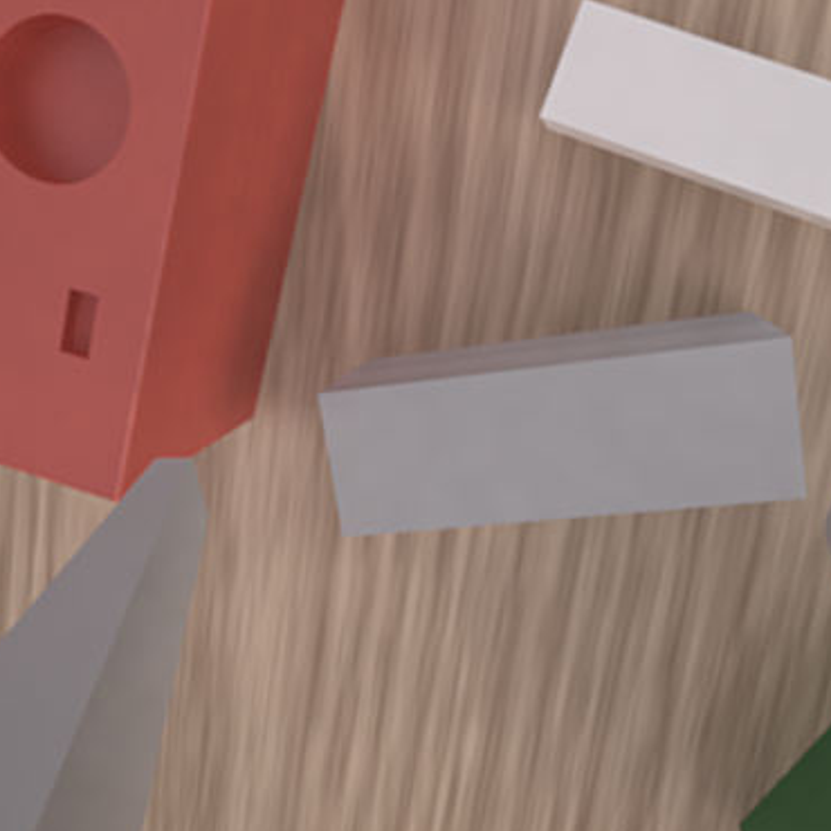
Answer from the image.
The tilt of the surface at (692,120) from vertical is 90 deg.
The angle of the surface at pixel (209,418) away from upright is 0 deg.
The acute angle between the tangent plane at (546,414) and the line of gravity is 90 deg.
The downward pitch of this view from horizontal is 72 deg.
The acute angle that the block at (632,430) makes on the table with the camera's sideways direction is 9 deg.
